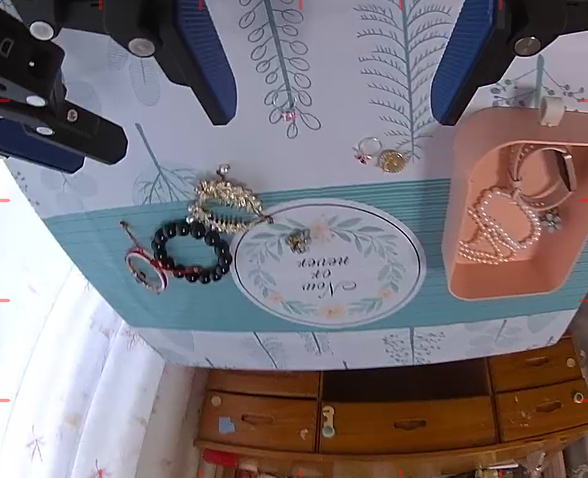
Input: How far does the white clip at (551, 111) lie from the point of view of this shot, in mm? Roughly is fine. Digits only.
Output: 195
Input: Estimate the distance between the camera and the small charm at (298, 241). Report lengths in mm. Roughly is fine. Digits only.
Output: 347
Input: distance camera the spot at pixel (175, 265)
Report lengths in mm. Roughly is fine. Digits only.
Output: 407
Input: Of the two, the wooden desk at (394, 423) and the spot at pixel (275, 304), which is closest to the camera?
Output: spot at pixel (275, 304)
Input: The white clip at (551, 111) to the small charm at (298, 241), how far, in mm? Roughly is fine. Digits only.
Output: 245
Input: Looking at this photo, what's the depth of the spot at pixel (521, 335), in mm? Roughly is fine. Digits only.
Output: 446
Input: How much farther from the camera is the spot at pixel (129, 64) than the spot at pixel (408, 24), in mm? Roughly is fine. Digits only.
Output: 42
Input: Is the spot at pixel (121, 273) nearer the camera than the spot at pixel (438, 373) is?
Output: Yes
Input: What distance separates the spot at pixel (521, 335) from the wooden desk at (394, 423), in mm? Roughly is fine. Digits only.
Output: 583
